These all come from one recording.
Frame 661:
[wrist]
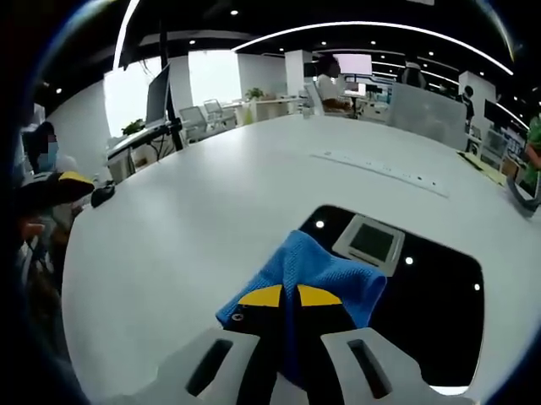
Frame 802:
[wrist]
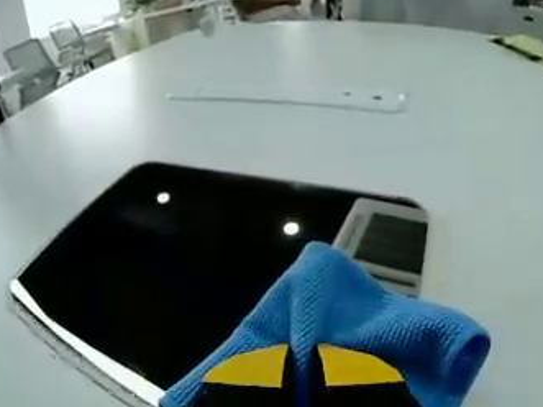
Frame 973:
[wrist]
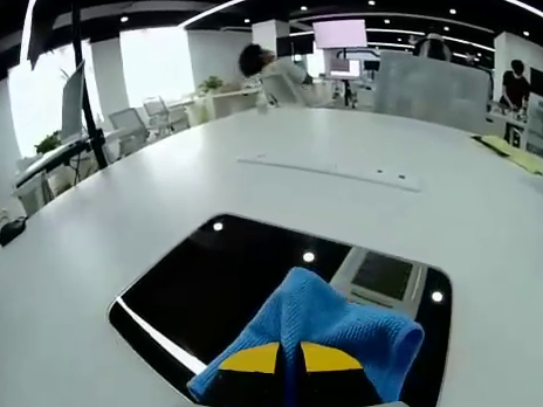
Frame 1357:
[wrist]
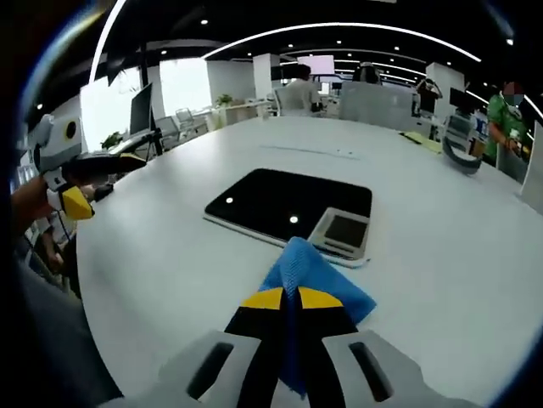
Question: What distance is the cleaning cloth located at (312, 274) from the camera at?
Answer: 117 mm.

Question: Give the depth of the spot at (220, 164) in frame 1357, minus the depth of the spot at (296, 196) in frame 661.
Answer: 167 mm.

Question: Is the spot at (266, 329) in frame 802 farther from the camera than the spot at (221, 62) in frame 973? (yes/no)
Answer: No.

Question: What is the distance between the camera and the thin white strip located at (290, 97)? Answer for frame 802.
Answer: 367 mm.

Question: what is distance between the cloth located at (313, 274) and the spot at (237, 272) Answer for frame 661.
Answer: 70 mm.

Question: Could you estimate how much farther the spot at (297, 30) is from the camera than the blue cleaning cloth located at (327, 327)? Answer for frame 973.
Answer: 5767 mm.

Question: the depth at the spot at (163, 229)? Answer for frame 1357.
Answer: 228 mm.

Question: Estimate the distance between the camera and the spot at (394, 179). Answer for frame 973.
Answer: 302 mm.

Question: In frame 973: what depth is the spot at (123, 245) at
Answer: 233 mm.

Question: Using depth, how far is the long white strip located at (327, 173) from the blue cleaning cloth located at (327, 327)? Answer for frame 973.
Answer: 256 mm.

